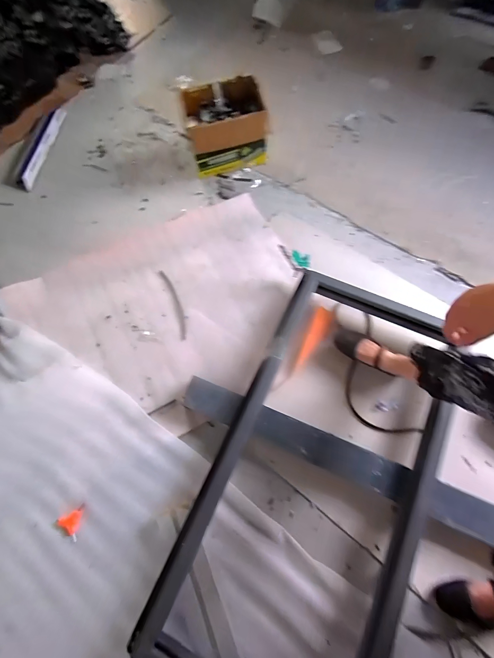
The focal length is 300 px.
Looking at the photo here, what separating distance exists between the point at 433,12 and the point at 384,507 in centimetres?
258.1

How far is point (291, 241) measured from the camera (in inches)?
48.33

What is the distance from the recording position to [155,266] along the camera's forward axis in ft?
3.944

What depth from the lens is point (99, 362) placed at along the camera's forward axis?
1.064 metres

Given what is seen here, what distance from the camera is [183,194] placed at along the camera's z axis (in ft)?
4.450

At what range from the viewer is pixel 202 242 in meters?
1.224

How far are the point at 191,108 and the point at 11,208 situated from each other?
37.82 inches

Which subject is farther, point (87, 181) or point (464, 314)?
point (87, 181)

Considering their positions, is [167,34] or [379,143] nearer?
[379,143]

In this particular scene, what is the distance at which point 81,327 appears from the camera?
1119mm

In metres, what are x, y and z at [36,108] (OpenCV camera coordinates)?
(-1.119, -1.173, 1.583)

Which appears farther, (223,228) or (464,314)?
(223,228)

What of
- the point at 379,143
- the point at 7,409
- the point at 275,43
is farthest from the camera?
the point at 275,43

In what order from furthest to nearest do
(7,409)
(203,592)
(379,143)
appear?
1. (379,143)
2. (7,409)
3. (203,592)

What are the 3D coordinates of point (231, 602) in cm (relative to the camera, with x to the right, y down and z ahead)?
(-4.1, 74.3, 81.0)

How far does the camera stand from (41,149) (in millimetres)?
1473

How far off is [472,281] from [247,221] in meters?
0.910

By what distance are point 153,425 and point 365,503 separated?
68.9cm

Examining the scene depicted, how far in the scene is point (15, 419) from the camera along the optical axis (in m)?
1.009

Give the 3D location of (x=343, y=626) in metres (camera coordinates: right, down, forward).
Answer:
(0.253, 0.778, 0.779)

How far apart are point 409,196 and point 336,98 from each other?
2.264 feet

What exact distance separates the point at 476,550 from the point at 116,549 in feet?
3.293

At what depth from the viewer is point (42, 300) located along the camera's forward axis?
1.135m
